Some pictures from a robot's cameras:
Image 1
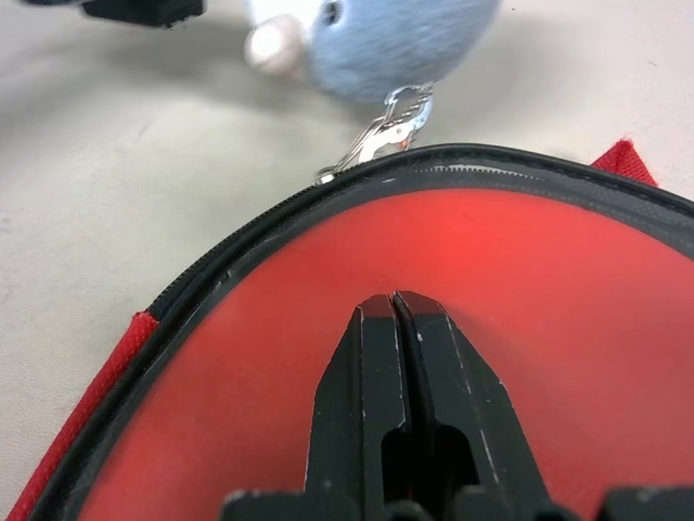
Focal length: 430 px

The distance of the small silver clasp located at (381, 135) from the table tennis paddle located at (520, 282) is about 6.8cm.
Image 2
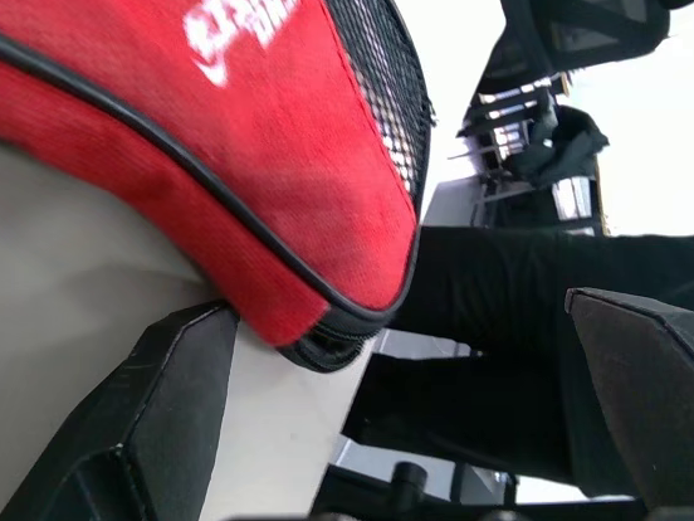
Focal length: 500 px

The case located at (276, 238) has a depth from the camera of 8.7cm.
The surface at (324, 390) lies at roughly 13.6cm from the camera.
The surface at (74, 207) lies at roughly 8.1cm from the camera.
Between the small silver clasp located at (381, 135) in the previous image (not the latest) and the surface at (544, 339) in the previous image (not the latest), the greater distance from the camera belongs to the small silver clasp located at (381, 135) in the previous image (not the latest).
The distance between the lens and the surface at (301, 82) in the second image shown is 10.4cm.
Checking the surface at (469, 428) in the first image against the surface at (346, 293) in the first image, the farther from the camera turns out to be the surface at (346, 293) in the first image.
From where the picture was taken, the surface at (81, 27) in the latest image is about 6.3cm away.
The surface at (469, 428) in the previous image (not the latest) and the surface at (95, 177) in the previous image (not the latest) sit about 16.7cm from each other.
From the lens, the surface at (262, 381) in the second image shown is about 11.4cm away.
